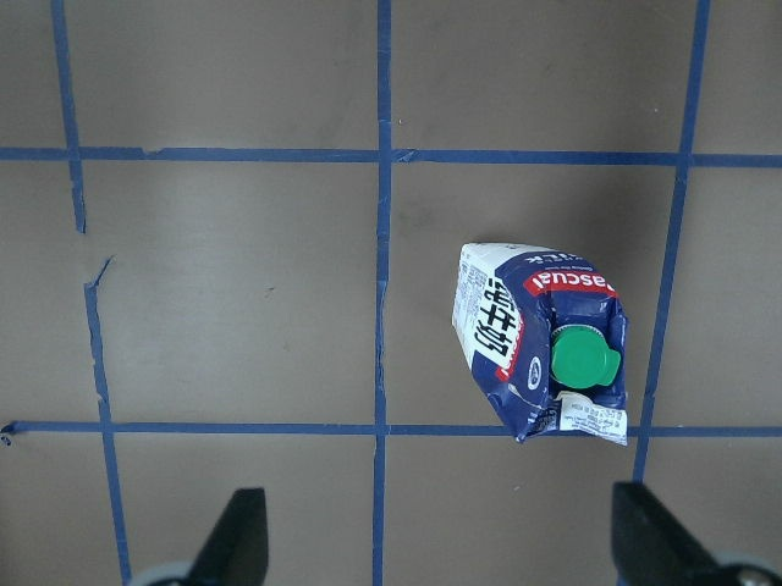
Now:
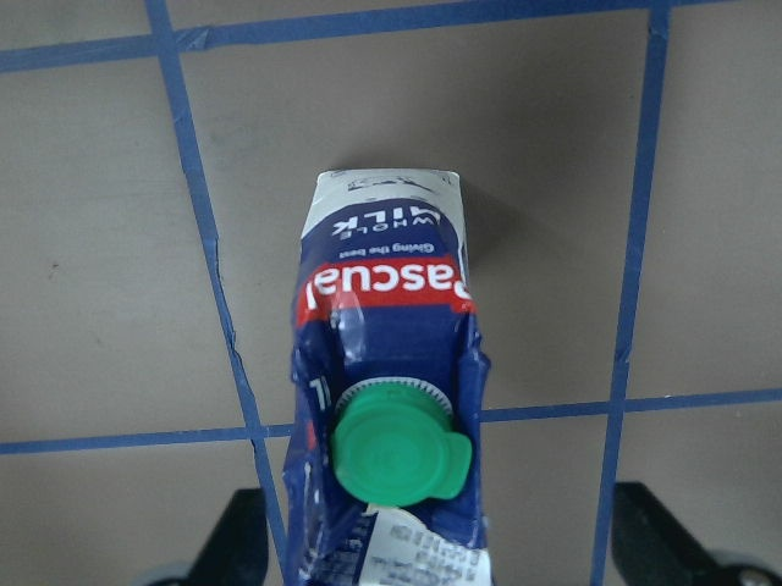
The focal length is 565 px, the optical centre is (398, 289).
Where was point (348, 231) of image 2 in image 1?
[539, 261]
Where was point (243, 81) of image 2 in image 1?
[427, 183]
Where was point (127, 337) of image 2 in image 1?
[306, 346]
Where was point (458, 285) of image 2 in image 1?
[608, 285]
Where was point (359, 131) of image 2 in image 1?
[494, 220]
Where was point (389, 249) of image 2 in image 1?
[570, 267]
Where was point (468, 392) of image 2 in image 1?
[616, 334]
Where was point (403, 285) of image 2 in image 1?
[582, 282]
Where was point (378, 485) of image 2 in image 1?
[572, 375]
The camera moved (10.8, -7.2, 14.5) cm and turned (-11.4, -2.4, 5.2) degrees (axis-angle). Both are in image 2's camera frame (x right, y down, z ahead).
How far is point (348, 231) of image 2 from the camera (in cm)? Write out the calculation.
Same point in image 1: (539, 261)
Lens distortion: small
With the camera's turn undone = (539, 261) rotated by (11.4, 2.4, -5.2) degrees = (561, 130)
Shift in x = 561 - 348 = 213 px
Pixels from centre = 561 - 398 = 163 px
Depth = (focal length * move right - pixels from centre * move ahead) / shift = (565 * 10.8 - 163 * 14.5) / 213 = (6102 - 2363.5) / 213 = 3738.5 / 213 = 17.6 cm
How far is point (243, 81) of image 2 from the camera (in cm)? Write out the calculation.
Same point in image 1: (427, 183)
Lens distortion: small
With the camera's turn undone = (427, 183) rotated by (11.4, 2.4, -5.2) degrees = (438, 57)
Shift in x = 438 - 243 = 195 px
Pixels from centre = 438 - 398 = 40 px
Depth = (focal length * move right - pixels from centre * move ahead) / shift = (565 * 10.8 - 40 * 14.5) / 195 = (6102 - 580) / 195 = 5522 / 195 = 28.3 cm
